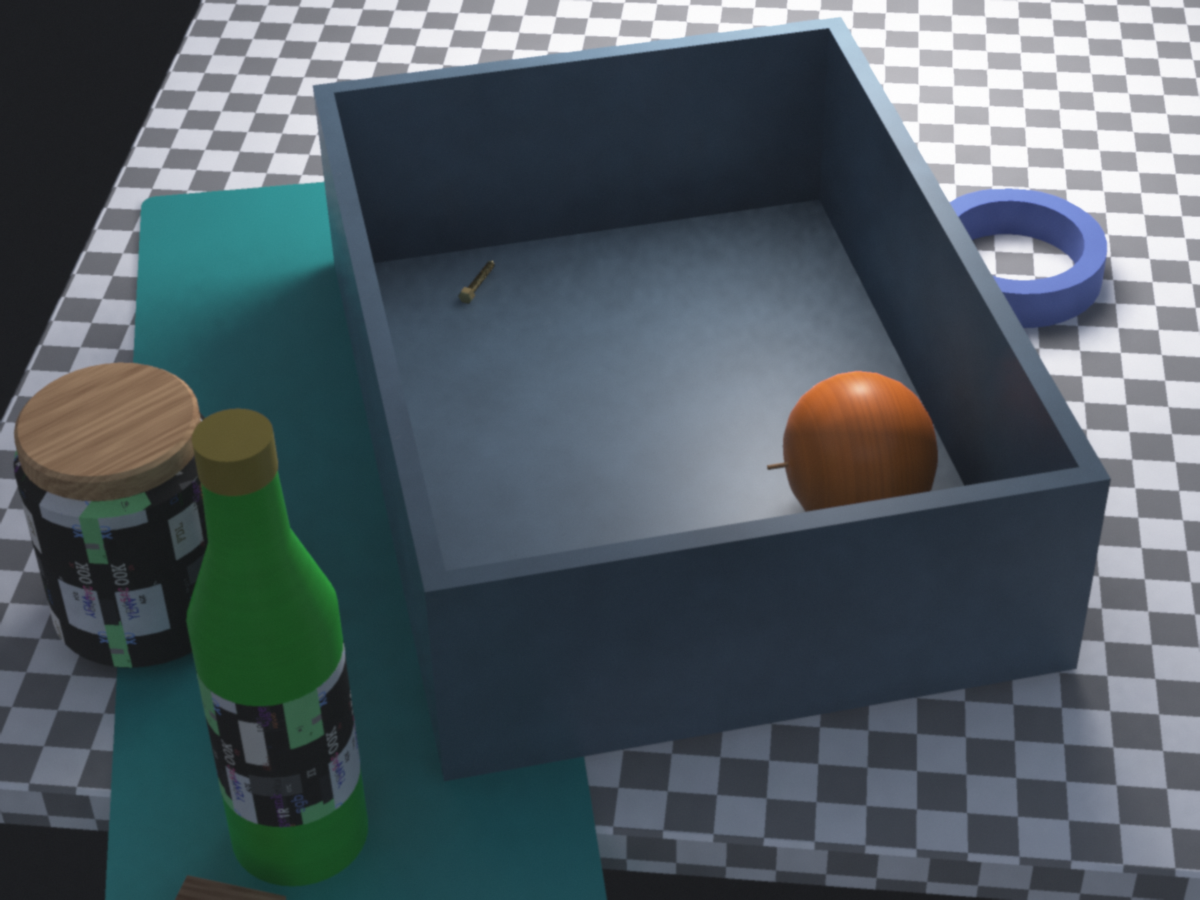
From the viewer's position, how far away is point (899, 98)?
1.410 meters

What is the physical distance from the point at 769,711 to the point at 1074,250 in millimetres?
402

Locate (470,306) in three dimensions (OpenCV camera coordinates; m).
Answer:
(-0.073, -0.081, 1.249)

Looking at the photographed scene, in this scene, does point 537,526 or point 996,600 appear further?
point 537,526

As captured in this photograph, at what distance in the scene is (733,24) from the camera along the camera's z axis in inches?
58.33

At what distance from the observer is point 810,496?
1071 millimetres

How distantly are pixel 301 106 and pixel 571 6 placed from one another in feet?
0.685

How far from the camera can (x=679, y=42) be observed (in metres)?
1.234

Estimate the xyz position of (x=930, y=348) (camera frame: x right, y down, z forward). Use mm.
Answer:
(171, -53, 1149)

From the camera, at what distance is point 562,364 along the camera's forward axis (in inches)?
47.58

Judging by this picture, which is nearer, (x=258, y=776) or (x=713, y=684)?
(x=258, y=776)

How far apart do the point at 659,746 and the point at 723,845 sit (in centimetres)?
6.0

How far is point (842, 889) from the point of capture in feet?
6.843

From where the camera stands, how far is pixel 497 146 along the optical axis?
1247 millimetres

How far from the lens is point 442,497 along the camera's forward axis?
113.0 centimetres

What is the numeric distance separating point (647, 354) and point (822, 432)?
180 millimetres
